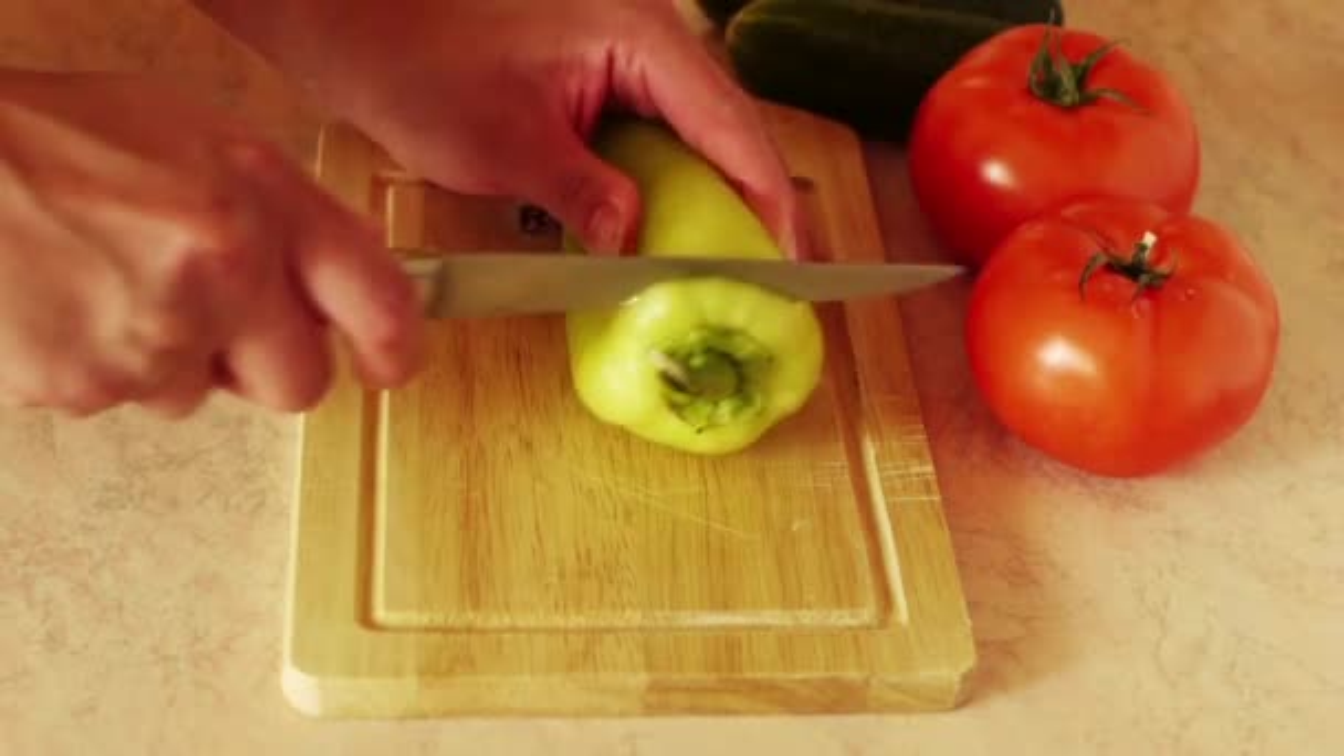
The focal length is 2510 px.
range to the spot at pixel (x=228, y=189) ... 0.550 metres
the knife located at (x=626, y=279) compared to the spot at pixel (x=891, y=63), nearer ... the knife located at (x=626, y=279)
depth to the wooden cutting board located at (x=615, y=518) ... 0.633 metres
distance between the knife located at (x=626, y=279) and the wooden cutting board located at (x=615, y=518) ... 0.061 metres
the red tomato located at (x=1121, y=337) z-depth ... 0.634 metres
